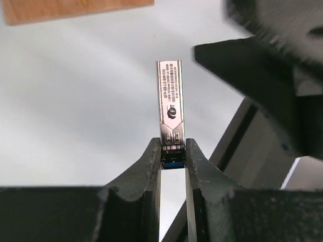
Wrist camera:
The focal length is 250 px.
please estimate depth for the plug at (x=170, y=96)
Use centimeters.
About 13.1 centimeters.
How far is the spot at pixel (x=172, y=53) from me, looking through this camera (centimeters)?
About 40.7 centimeters.
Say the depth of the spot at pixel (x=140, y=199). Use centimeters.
About 6.2 centimeters.
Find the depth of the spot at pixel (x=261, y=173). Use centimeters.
About 44.7 centimeters.
